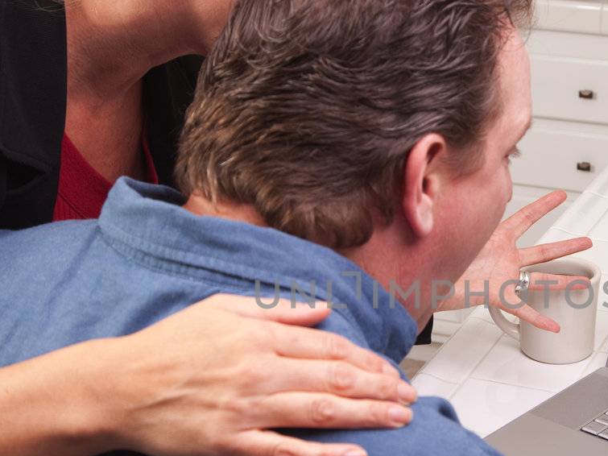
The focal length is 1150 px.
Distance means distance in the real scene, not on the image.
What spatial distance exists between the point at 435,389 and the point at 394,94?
0.64 meters

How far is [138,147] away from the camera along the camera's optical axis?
1.44 meters

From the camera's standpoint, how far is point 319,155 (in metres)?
0.75

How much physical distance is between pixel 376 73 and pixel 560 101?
2436 millimetres

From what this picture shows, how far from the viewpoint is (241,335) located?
70 cm

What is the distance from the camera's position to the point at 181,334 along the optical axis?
704 millimetres

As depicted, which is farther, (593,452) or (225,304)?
(593,452)

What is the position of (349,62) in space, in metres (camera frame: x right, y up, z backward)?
(0.03, 0.11, -0.75)

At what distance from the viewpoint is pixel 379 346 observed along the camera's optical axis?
2.63 ft

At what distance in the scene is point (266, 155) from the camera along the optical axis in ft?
2.51

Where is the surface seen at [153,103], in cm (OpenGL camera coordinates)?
(-18, 15, -143)

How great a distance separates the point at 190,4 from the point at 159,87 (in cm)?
25

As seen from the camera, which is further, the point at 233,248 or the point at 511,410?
the point at 511,410

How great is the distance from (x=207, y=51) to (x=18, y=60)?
0.20 meters

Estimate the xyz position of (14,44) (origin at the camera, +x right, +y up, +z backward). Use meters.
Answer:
(-0.28, 0.17, -1.15)

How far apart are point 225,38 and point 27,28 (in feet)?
1.34

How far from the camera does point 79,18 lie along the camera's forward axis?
1251mm

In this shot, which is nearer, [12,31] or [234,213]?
[234,213]

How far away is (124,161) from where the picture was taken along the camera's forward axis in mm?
1409

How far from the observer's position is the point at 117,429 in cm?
69

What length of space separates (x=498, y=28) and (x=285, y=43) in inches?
6.0
